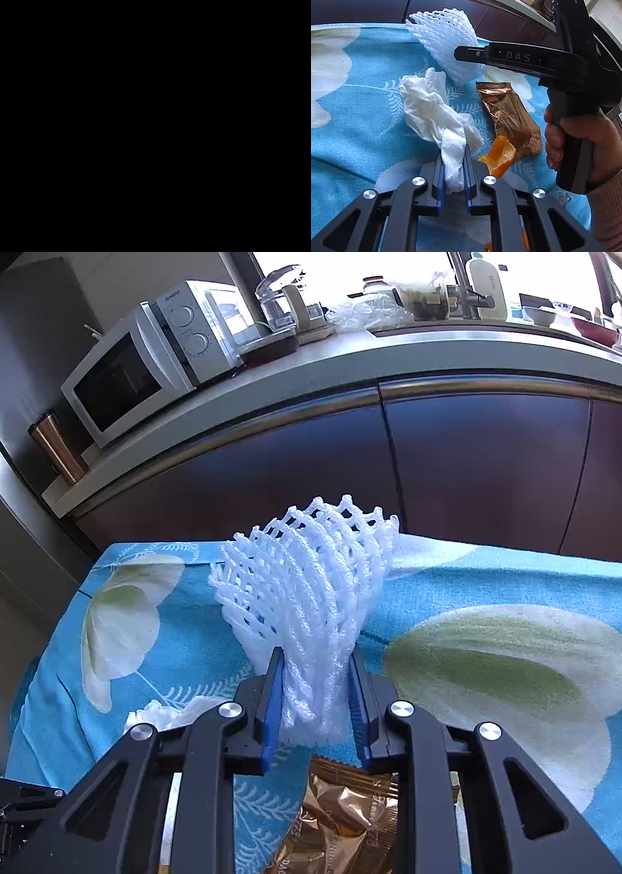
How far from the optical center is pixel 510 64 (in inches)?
4.51

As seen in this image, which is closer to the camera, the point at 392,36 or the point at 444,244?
the point at 444,244

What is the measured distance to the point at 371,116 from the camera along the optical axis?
0.399 ft

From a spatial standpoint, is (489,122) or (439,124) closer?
(439,124)

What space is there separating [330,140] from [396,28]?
0.168 metres

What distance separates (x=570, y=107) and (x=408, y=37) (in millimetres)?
203

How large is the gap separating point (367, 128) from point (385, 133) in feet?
0.053

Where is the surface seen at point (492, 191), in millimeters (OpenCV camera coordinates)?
(14, 33, 76)

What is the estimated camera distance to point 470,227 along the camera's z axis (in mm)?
116

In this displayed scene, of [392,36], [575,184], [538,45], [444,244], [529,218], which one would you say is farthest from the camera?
[538,45]

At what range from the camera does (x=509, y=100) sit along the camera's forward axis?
0.196 m

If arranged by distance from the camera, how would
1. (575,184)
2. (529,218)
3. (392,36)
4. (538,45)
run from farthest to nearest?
(538,45) > (392,36) > (575,184) > (529,218)

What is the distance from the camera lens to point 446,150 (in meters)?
0.106

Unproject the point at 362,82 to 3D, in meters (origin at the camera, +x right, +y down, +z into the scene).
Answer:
(-0.101, -0.041, 0.130)

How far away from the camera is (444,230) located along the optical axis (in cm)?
10.6

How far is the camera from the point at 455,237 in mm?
106

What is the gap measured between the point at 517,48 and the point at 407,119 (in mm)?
101

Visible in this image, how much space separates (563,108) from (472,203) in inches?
4.50

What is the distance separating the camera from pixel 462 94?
0.607 feet

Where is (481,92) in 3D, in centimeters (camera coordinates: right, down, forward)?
(1.9, -4.0, 19.2)

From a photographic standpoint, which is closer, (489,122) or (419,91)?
(419,91)

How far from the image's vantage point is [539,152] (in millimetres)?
203
